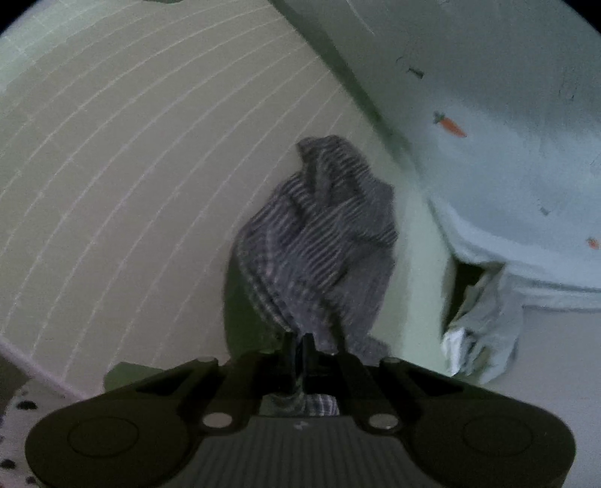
Need depth of the point at (434, 256) from the camera. Use cm. 68.7 cm
I'm wondering how far the point at (144, 356) is from the point at (344, 62). Use cm. 57.0 cm
Camera distance of the point at (144, 356), in cm? 22.1 cm
Distance between the point at (434, 256) and the point at (179, 115) please
Use cm. 66.8 cm
If I'm looking through this camera, how far away is the point at (481, 228), in cm? 64.0 cm
Please verify whether the lens is less than 100 cm from the point at (344, 62). Return a boolean. True
Give me the range from the camera to the point at (214, 303). Use cm. 27.6 cm
